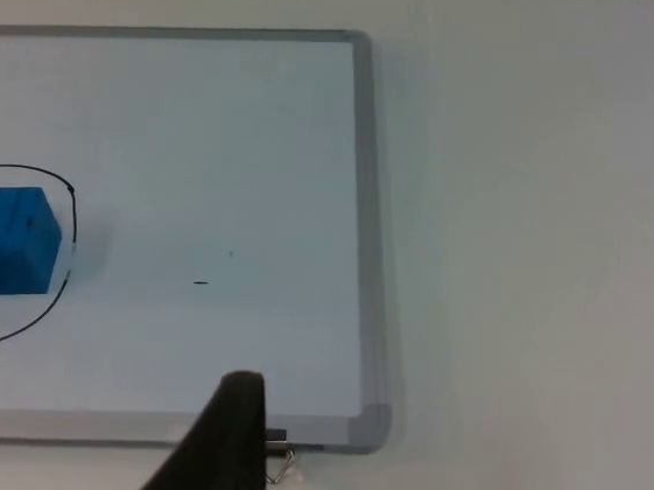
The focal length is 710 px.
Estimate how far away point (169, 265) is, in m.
0.47
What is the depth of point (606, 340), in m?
0.44
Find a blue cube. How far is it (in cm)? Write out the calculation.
Pixel: (1, 244)
Edge pixels: (1, 188), (1, 294)
Span in pixels = 294 - 188 = 106 px
Real span ≈ 6.8 cm
Depth = focal length × real span / span in pixels = 710 × 6.8 / 106 = 45.5 cm
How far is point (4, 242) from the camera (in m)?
0.42
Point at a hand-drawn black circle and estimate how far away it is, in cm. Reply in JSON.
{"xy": [14, 166], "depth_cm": 53.6}
